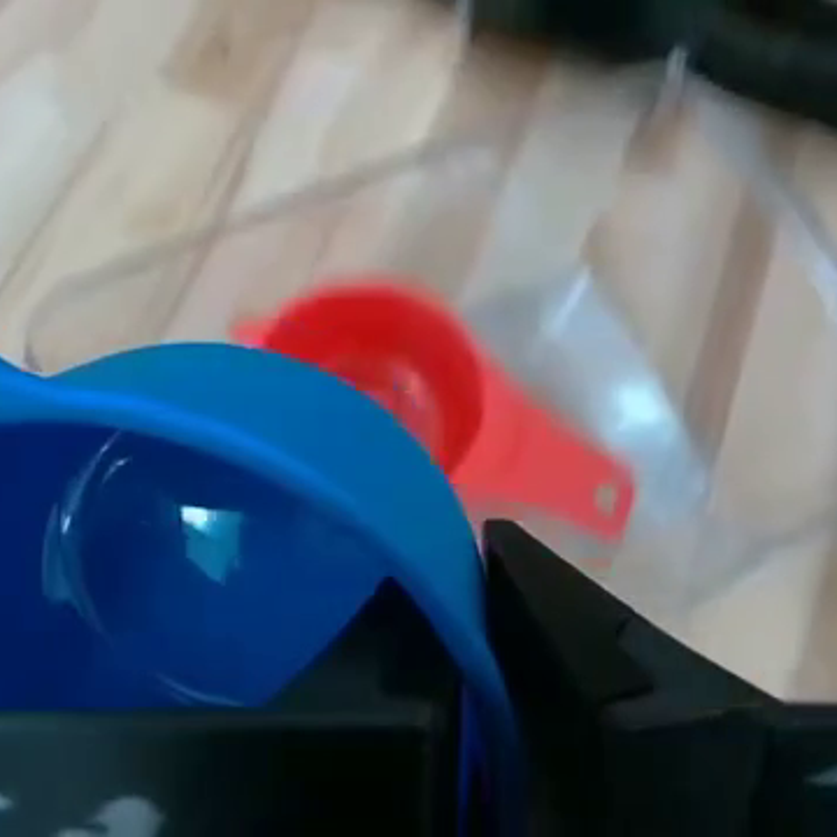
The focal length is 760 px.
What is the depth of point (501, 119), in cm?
36.8
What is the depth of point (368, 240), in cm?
34.2
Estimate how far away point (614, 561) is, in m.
0.31
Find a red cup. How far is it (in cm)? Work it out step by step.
Position in the image: (370, 328)
Opposite edges: (303, 297), (623, 520)
Size in the image = √((623 − 303)² + (520 − 297)²) = 390 px
True size ≈ 13.8 cm
Depth = focal length × true size / size in the image = 760 × 13.8 / 390 = 26.9 cm
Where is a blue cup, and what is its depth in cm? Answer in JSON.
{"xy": [91, 538], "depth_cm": 12.4}
